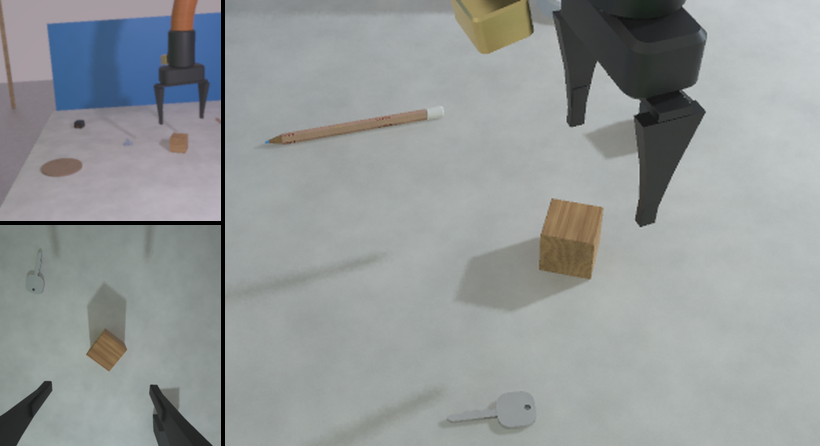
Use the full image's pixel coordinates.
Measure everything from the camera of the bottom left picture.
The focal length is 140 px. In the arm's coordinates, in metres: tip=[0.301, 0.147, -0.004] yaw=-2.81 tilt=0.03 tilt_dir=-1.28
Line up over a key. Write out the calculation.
Key: at (36, 279)
Going straight down, the gripper lands at: (104, 358)
Gap right in the picture ≈ -0.098 m
Gap up in the picture ≈ 0.113 m
Picture right, in the arm's axes = (cos(yaw), sin(yaw)) = (cos(-2.81), sin(-2.81)) = (-0.946, -0.326)
Picture up, in the arm's axes = (-sin(yaw), cos(yaw)) = (0.326, -0.946)
Move = gap right × picture right + gap up × picture up = -0.098 × (-0.946, -0.326) + 0.113 × (0.326, -0.946) = (0.130, -0.075) m
Goal = tip + move = (0.301, 0.147) + (0.130, -0.075) = (0.431, 0.072) m
Length of the move = √(0.130² + (-0.075)²) = 0.150 m
Lined up before the move (within 0.02 m)? 0.150 ≥ 0.02, so no
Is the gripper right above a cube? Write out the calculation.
Cube: at (107, 350)
Going straight down, the gripper lands at: (104, 358)
Gap right in the picture ≈ 0.004 m
Gap up in the picture ≈ 0.025 m
Picture right, in the arm's axes = (cos(yaw), sin(yaw)) = (cos(-2.81), sin(-2.81)) = (-0.946, -0.326)
Picture up, in the arm's axes = (-sin(yaw), cos(yaw)) = (0.326, -0.946)
Move = gap right × picture right + gap up × picture up = 0.004 × (-0.946, -0.326) + 0.025 × (0.326, -0.946) = (0.004, -0.025) m
Goal = tip + move = (0.301, 0.147) + (0.004, -0.025) = (0.305, 0.122) m
Length of the move = √(0.004² + (-0.025)²) = 0.025 m
Lined up (within 0.02 m)? 0.025 ≥ 0.02, so no
